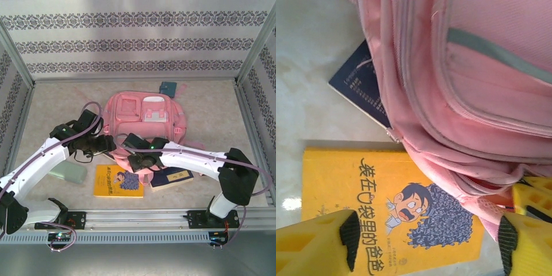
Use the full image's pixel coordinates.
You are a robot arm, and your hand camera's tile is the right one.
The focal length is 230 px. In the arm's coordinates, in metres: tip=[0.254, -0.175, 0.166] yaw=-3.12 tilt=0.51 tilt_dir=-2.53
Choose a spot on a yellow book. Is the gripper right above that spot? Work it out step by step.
Yellow book: at (379, 207)
Where the gripper would land: (368, 150)
Gap right in the picture ≈ 0.010 m
Gap up in the picture ≈ -0.060 m
Picture right, in the arm's axes = (cos(yaw), sin(yaw)) = (cos(-3.12), sin(-3.12)) = (-1.000, -0.022)
Picture up, in the arm's axes = (-sin(yaw), cos(yaw)) = (0.022, -1.000)
Move = gap right × picture right + gap up × picture up = 0.010 × (-1.000, -0.022) + (-0.060) × (0.022, -1.000) = (-0.011, 0.060) m
New position = tip + move = (0.254, -0.175) + (-0.011, 0.060) = (0.243, -0.115) m
Length of the move = √((-0.011)² + 0.060²) = 0.061 m
Lined up (within 0.02 m)? 0.061 ≥ 0.02, so no
